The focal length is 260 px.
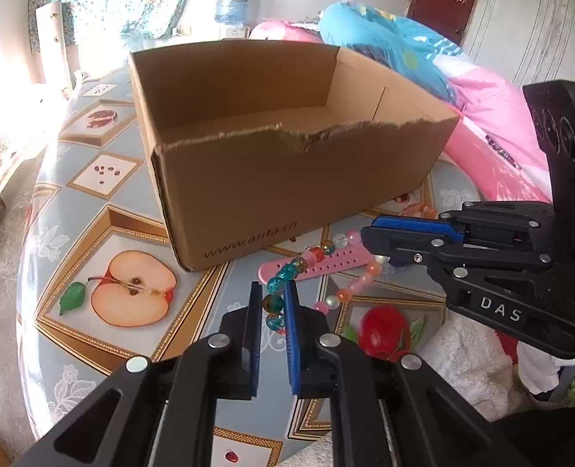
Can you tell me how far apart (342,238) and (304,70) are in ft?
0.860

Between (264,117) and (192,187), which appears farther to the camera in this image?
(264,117)

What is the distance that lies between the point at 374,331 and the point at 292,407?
85 mm

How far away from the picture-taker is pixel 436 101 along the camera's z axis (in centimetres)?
24.3

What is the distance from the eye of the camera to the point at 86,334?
0.135 m

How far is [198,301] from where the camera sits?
0.585 ft

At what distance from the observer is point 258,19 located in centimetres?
165.9

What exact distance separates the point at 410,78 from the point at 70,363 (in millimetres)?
778

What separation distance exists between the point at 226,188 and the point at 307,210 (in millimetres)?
81

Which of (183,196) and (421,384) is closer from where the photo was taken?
(421,384)

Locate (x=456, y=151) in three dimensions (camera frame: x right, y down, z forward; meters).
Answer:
(0.301, -0.142, 0.379)

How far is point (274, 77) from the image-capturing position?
321 millimetres

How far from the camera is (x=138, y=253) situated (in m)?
0.188

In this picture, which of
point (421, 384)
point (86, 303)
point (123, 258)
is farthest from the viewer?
point (123, 258)

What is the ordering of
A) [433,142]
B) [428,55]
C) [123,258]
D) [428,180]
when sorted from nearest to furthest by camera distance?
[123,258] → [433,142] → [428,180] → [428,55]

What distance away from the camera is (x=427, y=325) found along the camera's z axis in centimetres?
20.1

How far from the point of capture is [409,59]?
48.5 cm

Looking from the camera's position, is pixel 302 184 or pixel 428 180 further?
pixel 428 180

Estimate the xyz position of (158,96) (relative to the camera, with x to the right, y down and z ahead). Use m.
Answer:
(-0.152, -0.164, 0.255)

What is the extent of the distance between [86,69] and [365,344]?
2.343 metres

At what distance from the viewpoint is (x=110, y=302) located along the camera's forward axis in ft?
0.514

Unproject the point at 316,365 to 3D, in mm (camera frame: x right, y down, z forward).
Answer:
(9, 40, 71)

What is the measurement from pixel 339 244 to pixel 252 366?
0.176 meters
